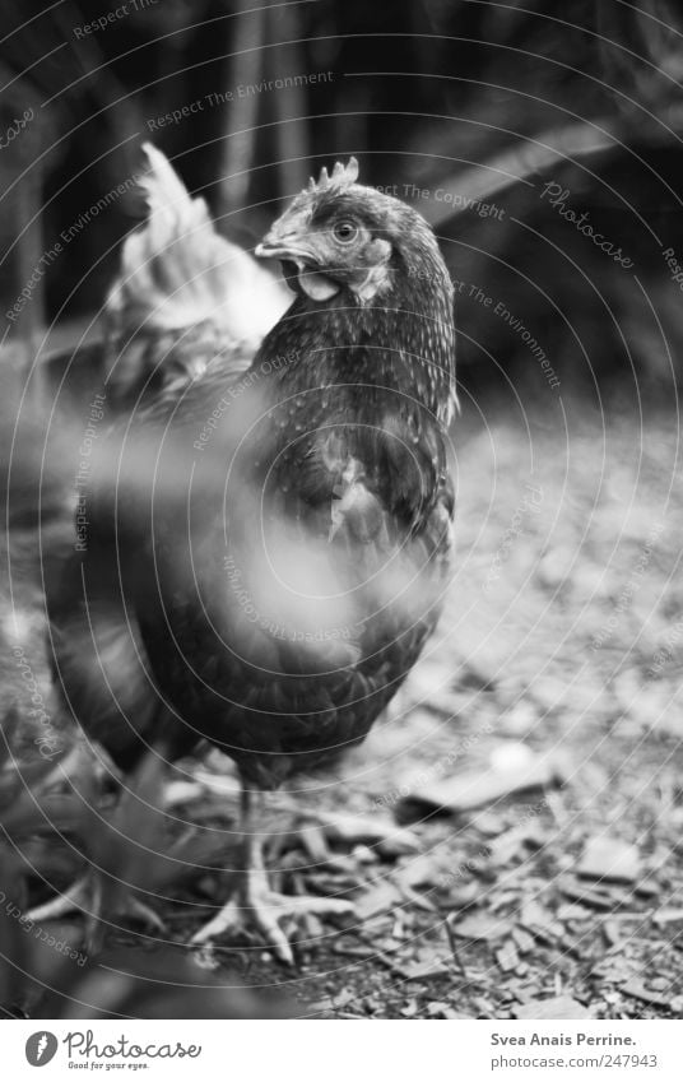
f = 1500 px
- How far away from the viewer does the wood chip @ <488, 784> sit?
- Around 728 mm.
